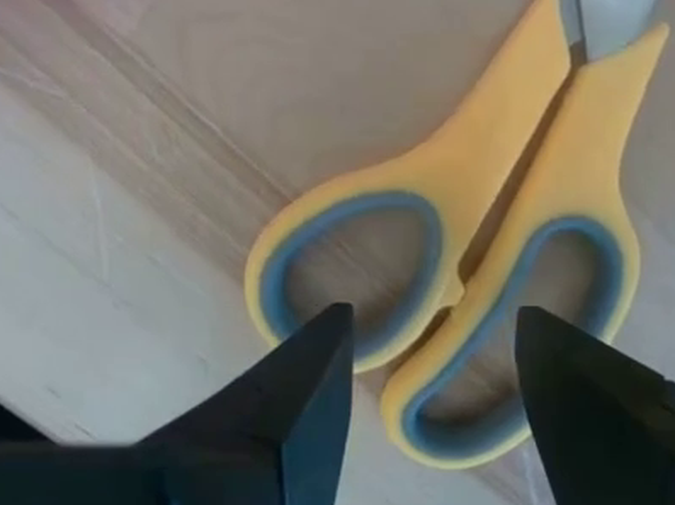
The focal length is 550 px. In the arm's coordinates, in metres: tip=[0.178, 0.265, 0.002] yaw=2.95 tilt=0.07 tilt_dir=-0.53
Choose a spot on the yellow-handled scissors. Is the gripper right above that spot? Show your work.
Yellow-handled scissors: at (444, 179)
Going straight down, the gripper lands at: (435, 318)
Offset right in the picture: about 0.002 m
Offset up in the picture: about 0.029 m
Picture right, in the arm's axes = (cos(yaw), sin(yaw)) = (cos(2.95), sin(2.95)) = (-0.982, 0.190)
Picture up, in the arm's axes = (-sin(yaw), cos(yaw)) = (-0.190, -0.982)
Move = offset right * picture right + offset up * picture up = 0.002 * (-0.982, 0.190) + 0.029 * (-0.190, -0.982) = (-0.007, -0.028) m
New position = tip + move = (0.178, 0.265) + (-0.007, -0.028) = (0.171, 0.237) m
Distance to move = sqrt((-0.007)^2 + (-0.028)^2) = 0.029 m
Lined up (within 0.02 m)? 0.029 >= 0.02, so no
